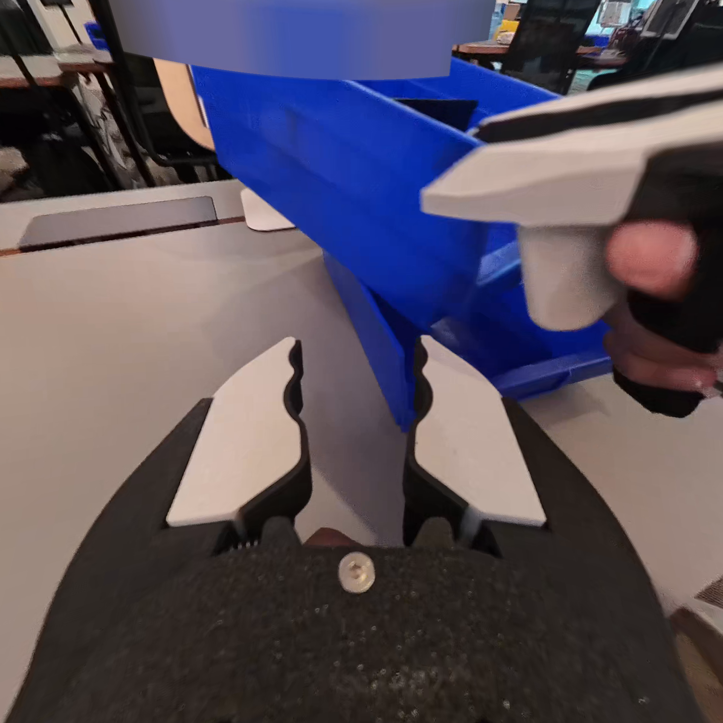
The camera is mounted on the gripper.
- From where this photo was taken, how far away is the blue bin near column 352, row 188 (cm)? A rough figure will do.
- It's 16 centimeters away.
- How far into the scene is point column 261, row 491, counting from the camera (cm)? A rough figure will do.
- Depth: 7 centimeters.
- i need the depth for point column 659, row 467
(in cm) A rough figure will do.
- It's roughly 24 centimeters from the lens.
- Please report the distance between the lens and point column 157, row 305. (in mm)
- It's 343 millimeters away.
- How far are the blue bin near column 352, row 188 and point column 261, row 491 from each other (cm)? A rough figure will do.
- Roughly 16 centimeters in a straight line.
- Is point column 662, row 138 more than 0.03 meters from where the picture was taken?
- Yes
